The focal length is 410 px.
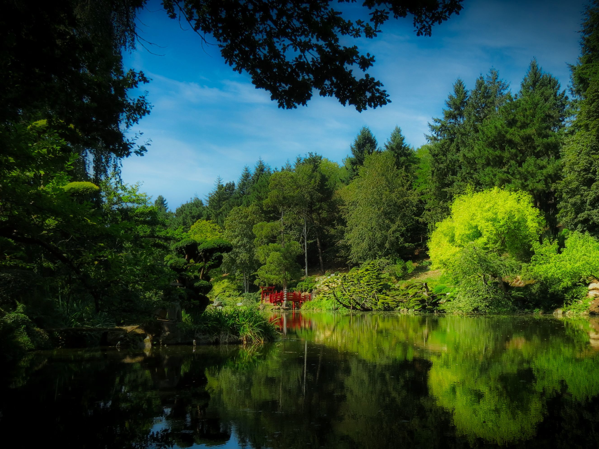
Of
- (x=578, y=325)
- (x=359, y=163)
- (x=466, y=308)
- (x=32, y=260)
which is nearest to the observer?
(x=32, y=260)

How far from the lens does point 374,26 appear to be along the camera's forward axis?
196 inches

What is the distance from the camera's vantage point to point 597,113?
68.7ft

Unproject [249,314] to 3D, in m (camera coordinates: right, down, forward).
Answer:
(-1.53, 2.76, 12.69)

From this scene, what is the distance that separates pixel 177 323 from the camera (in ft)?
37.3

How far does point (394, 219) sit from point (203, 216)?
26.3 metres

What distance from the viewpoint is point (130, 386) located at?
6536 millimetres

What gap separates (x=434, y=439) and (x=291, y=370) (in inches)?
156

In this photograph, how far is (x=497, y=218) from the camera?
2254 centimetres

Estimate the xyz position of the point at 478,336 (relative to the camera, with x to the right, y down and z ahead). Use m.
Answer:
(5.30, 3.32, 12.23)

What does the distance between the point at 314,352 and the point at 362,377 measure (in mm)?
3022

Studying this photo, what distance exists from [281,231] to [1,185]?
30831mm

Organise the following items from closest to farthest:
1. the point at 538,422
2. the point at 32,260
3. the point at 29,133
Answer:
the point at 538,422
the point at 29,133
the point at 32,260

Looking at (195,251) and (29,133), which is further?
(195,251)

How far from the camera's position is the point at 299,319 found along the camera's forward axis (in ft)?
68.1

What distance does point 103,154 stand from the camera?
580 inches

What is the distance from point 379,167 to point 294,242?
31.1 ft

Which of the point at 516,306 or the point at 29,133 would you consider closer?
the point at 29,133

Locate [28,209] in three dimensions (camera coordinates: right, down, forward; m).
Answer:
(-3.81, -0.21, 5.84)

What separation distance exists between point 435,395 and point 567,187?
69.2 feet

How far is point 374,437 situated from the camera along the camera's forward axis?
4333mm

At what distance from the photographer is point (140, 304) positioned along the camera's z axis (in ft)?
32.5

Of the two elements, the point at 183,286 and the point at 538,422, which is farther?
the point at 183,286
